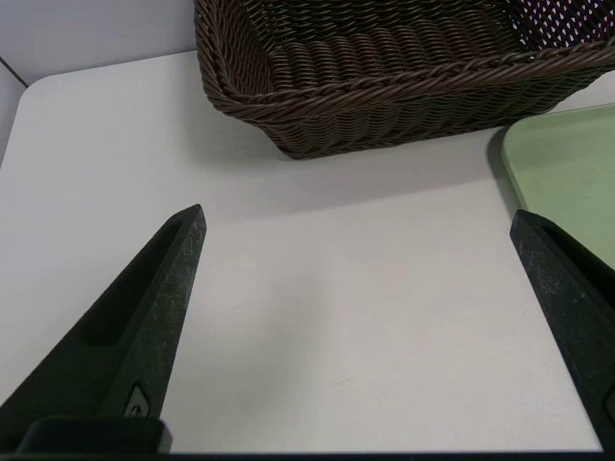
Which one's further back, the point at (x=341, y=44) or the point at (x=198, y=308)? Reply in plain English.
The point at (x=341, y=44), I'd say.
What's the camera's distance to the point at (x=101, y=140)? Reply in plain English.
Roughly 15.2 inches.
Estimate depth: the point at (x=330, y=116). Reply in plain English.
About 10.6 inches.
